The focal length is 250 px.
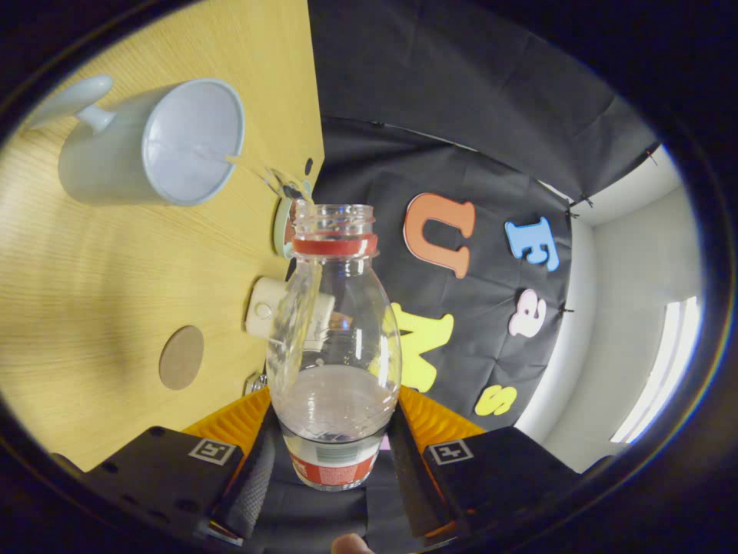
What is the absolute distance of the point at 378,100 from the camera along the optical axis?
687mm

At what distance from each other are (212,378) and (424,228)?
0.827 metres

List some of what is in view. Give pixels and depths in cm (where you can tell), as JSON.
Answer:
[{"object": "round brown coaster", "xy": [181, 358], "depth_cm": 29.3}, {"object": "desk", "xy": [88, 308]}, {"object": "cup", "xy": [157, 146]}, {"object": "bottle", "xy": [334, 338], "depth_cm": 8.8}]

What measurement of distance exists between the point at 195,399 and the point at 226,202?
42.0 cm

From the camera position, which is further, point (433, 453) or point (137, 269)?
point (137, 269)

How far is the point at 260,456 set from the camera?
0.219 feet

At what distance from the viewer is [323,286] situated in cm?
8.9

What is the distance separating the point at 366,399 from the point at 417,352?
82.1 cm

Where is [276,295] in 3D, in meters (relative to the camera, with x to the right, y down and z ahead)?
(-0.174, 0.039, 0.451)

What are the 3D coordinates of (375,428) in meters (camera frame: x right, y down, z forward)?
(0.006, 0.078, 0.095)

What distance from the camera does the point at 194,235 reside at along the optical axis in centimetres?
28.9

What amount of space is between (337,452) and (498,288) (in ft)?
3.365

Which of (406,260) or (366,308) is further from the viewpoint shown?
(406,260)

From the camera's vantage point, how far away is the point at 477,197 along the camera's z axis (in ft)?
3.105

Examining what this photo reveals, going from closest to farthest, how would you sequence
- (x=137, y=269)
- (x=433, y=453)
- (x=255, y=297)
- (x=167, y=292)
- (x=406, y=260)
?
1. (x=433, y=453)
2. (x=137, y=269)
3. (x=167, y=292)
4. (x=255, y=297)
5. (x=406, y=260)

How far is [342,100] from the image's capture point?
69.3 cm

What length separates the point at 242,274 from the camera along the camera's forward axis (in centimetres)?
47.7

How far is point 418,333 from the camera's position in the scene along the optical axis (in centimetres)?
85.4
